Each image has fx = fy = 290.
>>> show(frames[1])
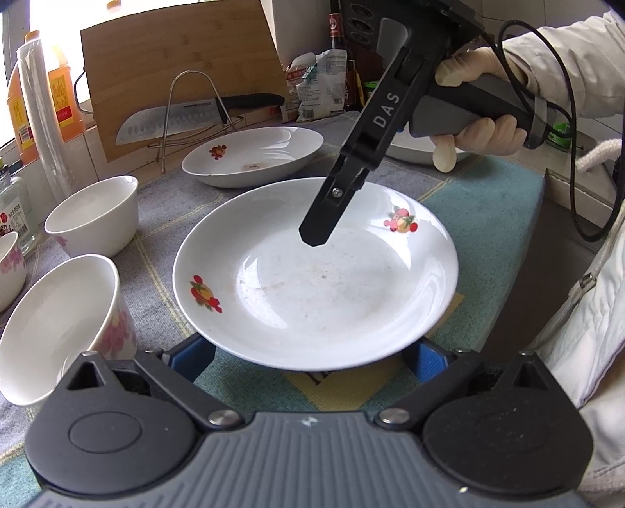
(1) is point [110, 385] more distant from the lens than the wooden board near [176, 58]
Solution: no
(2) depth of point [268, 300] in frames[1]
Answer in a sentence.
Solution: From the lens, point [268, 300] in frames[1] is about 17 cm away.
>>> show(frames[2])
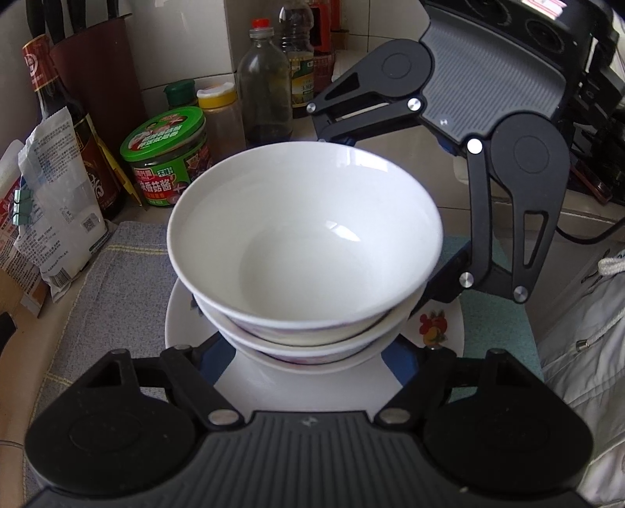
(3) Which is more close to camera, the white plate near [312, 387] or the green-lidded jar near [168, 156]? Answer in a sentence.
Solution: Between the white plate near [312, 387] and the green-lidded jar near [168, 156], the one closer to the camera is the white plate.
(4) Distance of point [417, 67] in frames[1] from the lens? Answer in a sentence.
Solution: The depth of point [417, 67] in frames[1] is 11 cm.
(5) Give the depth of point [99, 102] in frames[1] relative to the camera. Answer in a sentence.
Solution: Measured from the camera, point [99, 102] in frames[1] is 30 cm away.
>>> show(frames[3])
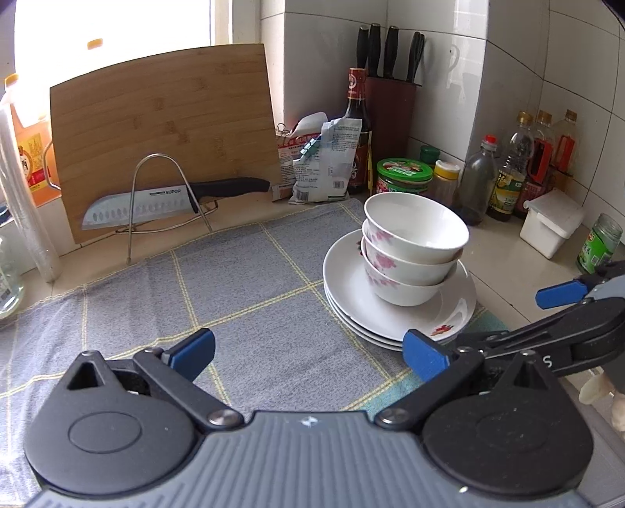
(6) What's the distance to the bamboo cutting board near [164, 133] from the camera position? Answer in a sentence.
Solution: Seen from the camera, the bamboo cutting board near [164, 133] lies at a depth of 35 cm.
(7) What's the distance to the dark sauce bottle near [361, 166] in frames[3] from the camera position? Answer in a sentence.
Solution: The camera is separated from the dark sauce bottle near [361, 166] in frames[3] by 51 cm.
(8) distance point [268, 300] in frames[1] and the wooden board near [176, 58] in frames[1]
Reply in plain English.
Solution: Straight-line distance, point [268, 300] in frames[1] to the wooden board near [176, 58] in frames[1]: 44 cm.
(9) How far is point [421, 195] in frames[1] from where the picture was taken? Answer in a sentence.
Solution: Point [421, 195] in frames[1] is at a depth of 28 cm.
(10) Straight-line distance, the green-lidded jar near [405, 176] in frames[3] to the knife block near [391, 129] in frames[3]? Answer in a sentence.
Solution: Taking depth into account, the green-lidded jar near [405, 176] in frames[3] and the knife block near [391, 129] in frames[3] are 13 cm apart.
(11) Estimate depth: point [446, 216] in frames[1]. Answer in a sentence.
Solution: Seen from the camera, point [446, 216] in frames[1] lies at a depth of 25 cm.
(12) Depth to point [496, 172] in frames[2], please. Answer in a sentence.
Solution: The distance from the camera to point [496, 172] in frames[2] is 11 cm.
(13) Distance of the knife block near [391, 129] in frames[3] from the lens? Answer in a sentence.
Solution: Along the camera's viewing axis, the knife block near [391, 129] in frames[3] is 51 cm out.
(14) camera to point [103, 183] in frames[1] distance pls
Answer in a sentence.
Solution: The range from the camera to point [103, 183] in frames[1] is 26 cm.
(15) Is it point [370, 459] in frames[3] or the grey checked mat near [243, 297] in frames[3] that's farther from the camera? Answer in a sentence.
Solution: Between point [370, 459] in frames[3] and the grey checked mat near [243, 297] in frames[3], the greater distance from the camera belongs to the grey checked mat near [243, 297] in frames[3].
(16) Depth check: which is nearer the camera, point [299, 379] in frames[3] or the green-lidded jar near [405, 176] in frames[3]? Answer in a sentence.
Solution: Of point [299, 379] in frames[3] and the green-lidded jar near [405, 176] in frames[3], nearest the camera position is point [299, 379] in frames[3].
